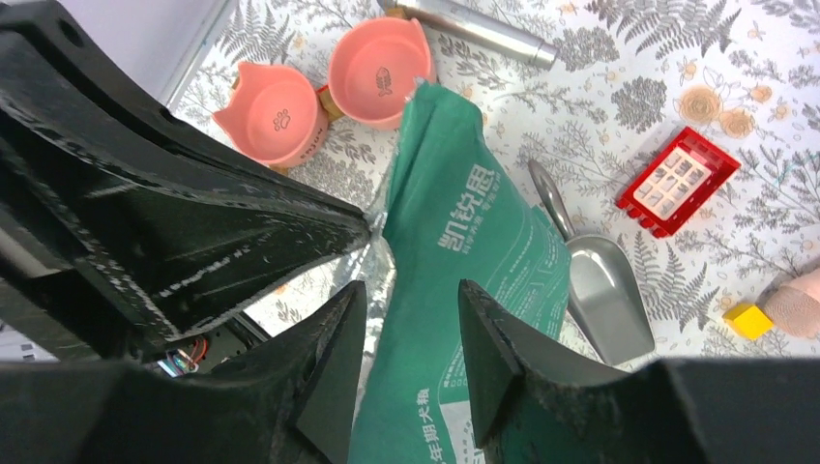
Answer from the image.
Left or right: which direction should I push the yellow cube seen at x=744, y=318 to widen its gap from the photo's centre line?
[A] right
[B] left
A

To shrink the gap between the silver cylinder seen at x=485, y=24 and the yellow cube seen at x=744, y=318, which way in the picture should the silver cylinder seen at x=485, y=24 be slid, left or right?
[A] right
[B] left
A

